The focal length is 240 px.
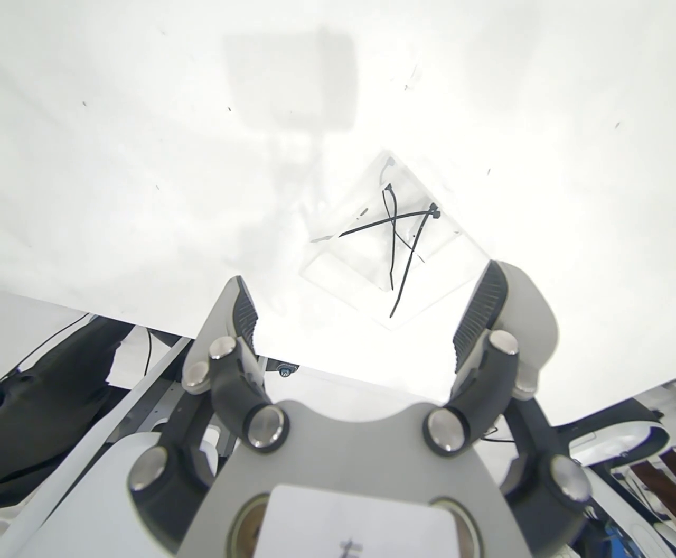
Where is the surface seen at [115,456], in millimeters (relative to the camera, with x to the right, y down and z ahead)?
(-313, 252, 302)

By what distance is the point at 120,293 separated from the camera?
0.687ft

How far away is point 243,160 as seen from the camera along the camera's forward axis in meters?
0.150

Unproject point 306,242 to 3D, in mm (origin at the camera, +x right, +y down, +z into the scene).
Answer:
(-41, -15, 186)

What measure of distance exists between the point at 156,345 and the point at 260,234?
4.592ft

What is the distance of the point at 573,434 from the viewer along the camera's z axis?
158.2 centimetres

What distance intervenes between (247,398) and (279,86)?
149 mm

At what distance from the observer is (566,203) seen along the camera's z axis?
17.5 centimetres

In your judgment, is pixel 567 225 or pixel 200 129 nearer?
pixel 200 129

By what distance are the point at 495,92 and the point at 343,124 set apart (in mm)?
89

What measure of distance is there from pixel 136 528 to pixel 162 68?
458 millimetres

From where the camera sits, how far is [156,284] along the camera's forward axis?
0.205m

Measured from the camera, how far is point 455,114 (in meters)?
0.140

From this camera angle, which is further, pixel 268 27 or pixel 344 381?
pixel 344 381

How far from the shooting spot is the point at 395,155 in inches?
5.96

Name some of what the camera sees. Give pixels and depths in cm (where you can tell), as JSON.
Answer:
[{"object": "white table", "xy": [132, 173], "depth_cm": 15.2}, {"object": "shallow clear tray", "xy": [338, 266]}]

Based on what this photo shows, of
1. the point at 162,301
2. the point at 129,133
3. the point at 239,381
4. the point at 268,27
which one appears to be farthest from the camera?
the point at 162,301

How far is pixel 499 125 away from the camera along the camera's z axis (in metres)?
0.144
